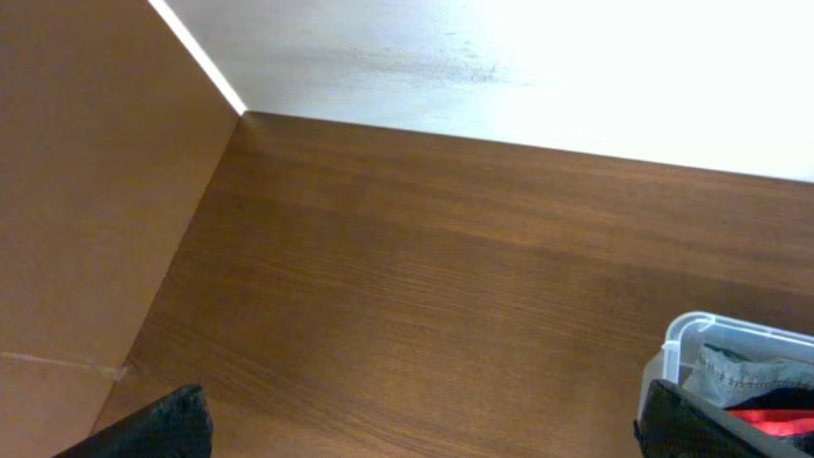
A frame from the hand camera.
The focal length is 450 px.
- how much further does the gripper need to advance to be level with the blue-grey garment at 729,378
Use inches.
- Along where the gripper points, the separation between its tips and the blue-grey garment at 729,378 is 8.9 inches.
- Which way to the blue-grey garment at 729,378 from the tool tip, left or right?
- The blue-grey garment at 729,378 lies to the gripper's right.
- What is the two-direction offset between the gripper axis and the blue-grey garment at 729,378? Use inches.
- The sideways and vertical offset from the gripper's axis to the blue-grey garment at 729,378 is 10.2 inches to the right and 7.9 inches down.
